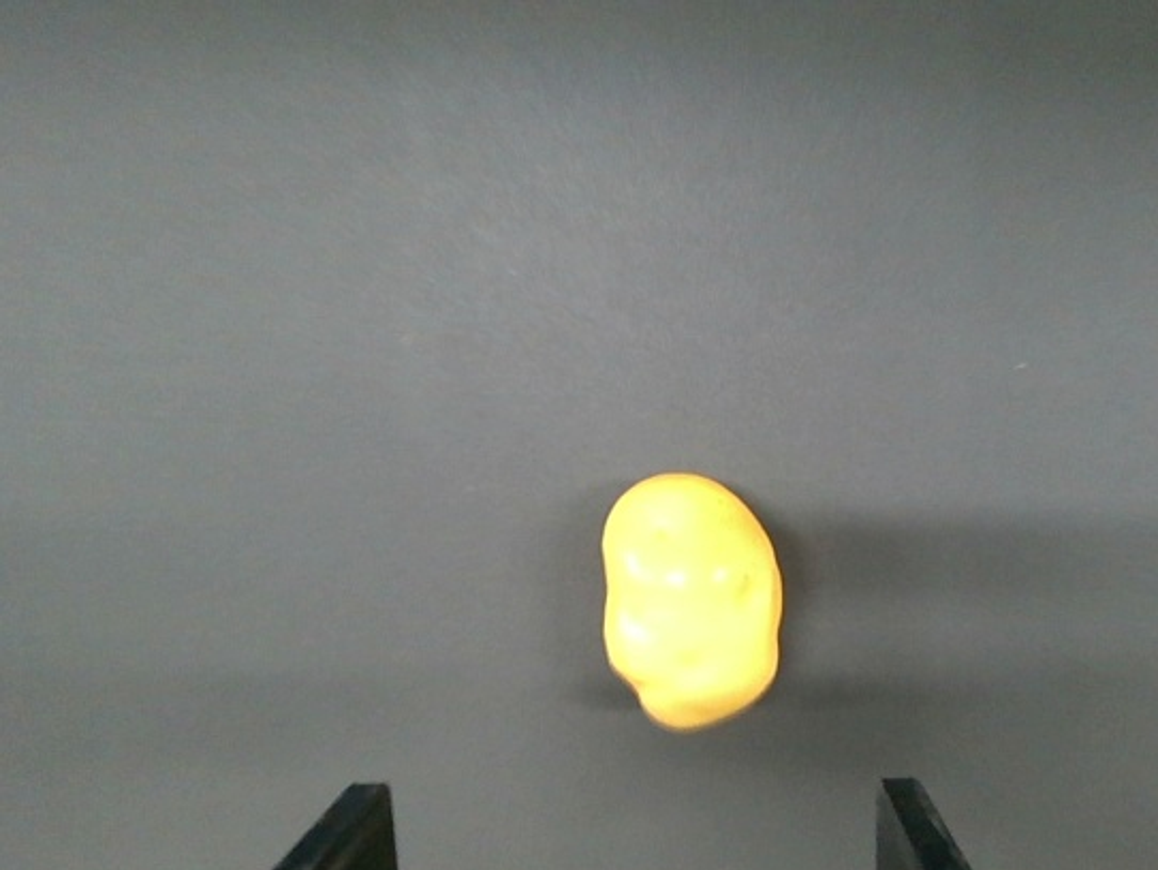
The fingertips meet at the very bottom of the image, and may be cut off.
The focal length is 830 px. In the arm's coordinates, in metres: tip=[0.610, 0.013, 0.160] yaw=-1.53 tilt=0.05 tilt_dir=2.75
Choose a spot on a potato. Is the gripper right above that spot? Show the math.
Potato: pixel (689, 601)
Spot straight below the gripper: (668, 658)
Offset right in the picture ~ 0.008 m
Offset up in the picture ~ 0.020 m
Picture right, in the arm's axes = (cos(yaw), sin(yaw)) = (cos(-1.53), sin(-1.53)) = (0.041, -0.999)
Picture up, in the arm's axes = (-sin(yaw), cos(yaw)) = (0.999, 0.041)
Move = offset right * picture right + offset up * picture up = 0.008 * (0.041, -0.999) + 0.020 * (0.999, 0.041) = (0.020, -0.007) m
New position = tip + move = (0.610, 0.013) + (0.020, -0.007) = (0.630, 0.006) m
Distance to move = sqrt(0.020**2 + (-0.007)**2) = 0.021 m
Lined up (within 0.02 m)? 0.021 >= 0.02, so no
